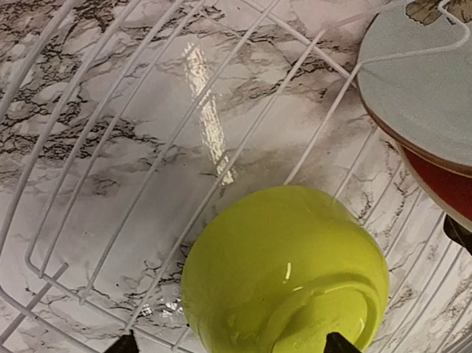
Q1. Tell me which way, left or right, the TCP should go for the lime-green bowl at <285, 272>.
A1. right

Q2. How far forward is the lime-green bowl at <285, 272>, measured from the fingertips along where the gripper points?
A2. 1.8 cm

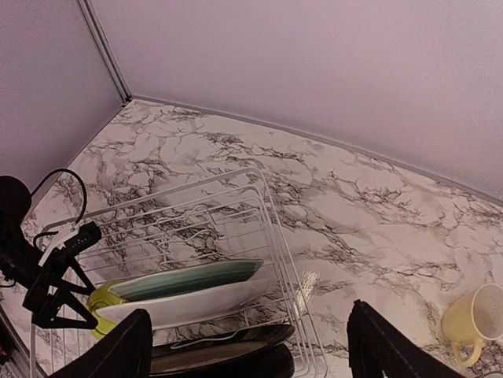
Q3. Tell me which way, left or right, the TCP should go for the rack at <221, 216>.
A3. left

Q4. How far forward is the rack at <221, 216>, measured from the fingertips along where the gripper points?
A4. 35.9 cm

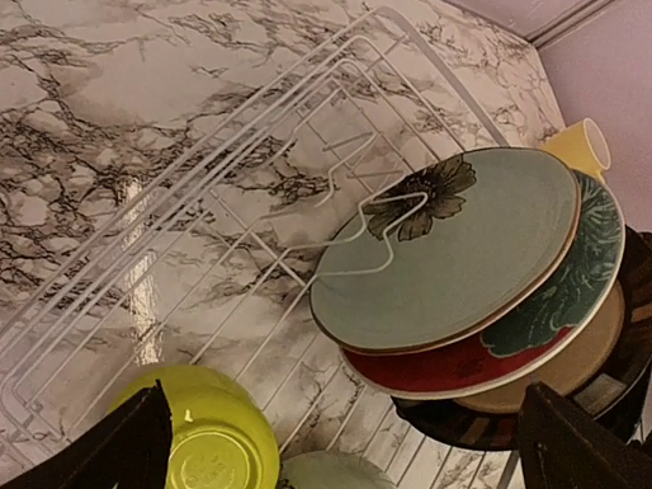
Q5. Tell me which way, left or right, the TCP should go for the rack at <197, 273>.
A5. left

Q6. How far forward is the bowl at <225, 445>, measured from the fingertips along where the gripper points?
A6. 5.9 cm

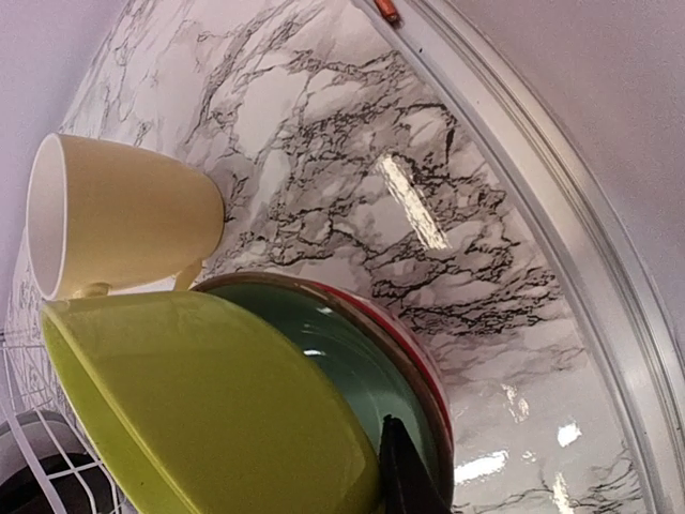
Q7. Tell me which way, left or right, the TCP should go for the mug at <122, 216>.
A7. left

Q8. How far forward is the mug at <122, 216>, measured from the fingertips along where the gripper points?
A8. 7.7 cm

